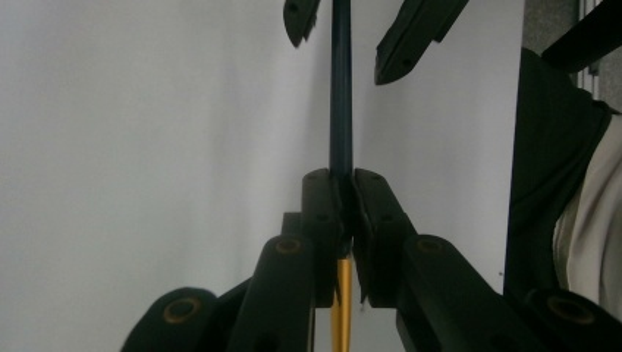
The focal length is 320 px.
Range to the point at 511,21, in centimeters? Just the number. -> 20.5
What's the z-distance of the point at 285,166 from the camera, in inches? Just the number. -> 6.6
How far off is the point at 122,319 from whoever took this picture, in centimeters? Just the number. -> 14.6
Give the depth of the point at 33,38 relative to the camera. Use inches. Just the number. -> 6.1
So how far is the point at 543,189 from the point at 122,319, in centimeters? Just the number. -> 34.2
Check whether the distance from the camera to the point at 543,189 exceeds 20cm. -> Yes
